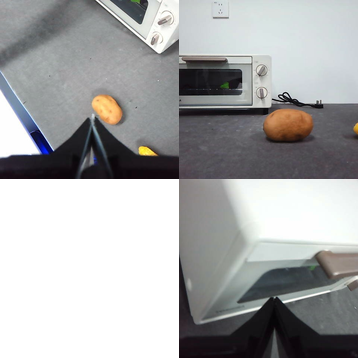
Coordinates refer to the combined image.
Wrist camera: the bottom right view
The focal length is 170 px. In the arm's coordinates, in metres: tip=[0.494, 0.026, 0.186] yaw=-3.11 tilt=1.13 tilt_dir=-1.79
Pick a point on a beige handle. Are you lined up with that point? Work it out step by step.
Beige handle: pixel (353, 264)
Where the gripper would land if lowered straight down: (219, 354)
Gap right in the picture ≈ 0.083 m
Gap up in the picture ≈ 0.055 m
Picture right, in the arm's axes = (cos(yaw), sin(yaw)) = (cos(-3.11), sin(-3.11)) = (-1.000, -0.032)
Picture up, in the arm's axes = (-sin(yaw), cos(yaw)) = (0.032, -1.000)
Move = gap right * picture right + gap up * picture up = 0.083 * (-1.000, -0.032) + 0.055 * (0.032, -1.000) = (-0.081, -0.058) m
Goal = tip + move = (0.494, 0.026) + (-0.081, -0.058) = (0.413, -0.032) m
Length of the move = sqrt((-0.081)^2 + (-0.058)^2) = 0.100 m
Lined up (within 0.02 m)? 0.100 >= 0.02, so no
